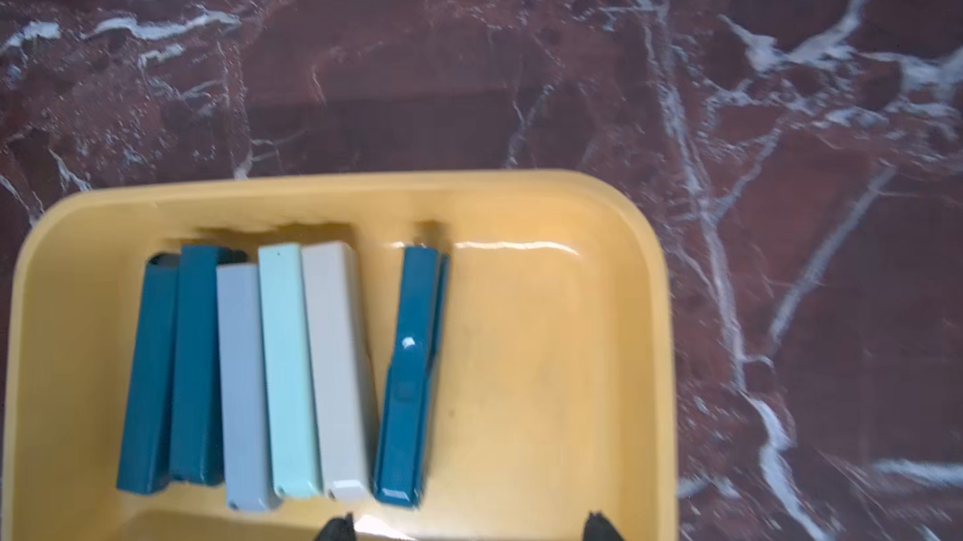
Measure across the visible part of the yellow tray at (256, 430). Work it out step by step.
Physical size ~ 35.4 cm
Opposite edges: (5, 433), (674, 427)
Apparent size = sqrt((674 - 5)**2 + (433 - 427)**2) = 669 px
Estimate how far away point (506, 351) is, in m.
0.28
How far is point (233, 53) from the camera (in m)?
0.32
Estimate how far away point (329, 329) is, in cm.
26.2
